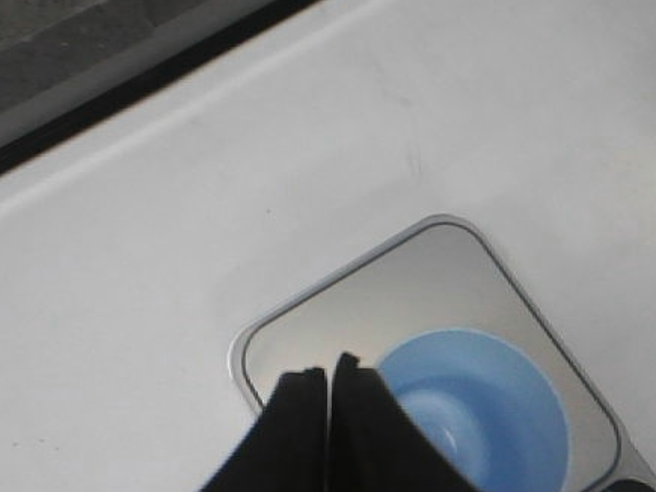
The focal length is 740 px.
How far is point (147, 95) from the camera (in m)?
0.430
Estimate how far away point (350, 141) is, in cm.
42.1
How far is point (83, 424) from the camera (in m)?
0.368
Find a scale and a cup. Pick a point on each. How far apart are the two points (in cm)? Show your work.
Scale: at (436, 276), depth ≈ 35.7 cm
Cup: at (469, 390), depth ≈ 31.3 cm
Gap in the image plane ≈ 4.7 cm
Depth gap = 35.7 − 31.3 = 4.4 cm
Total distance = √(gap in the image plane² + depth gap²) = √(4.7² + 4.4²) = 6.4 cm
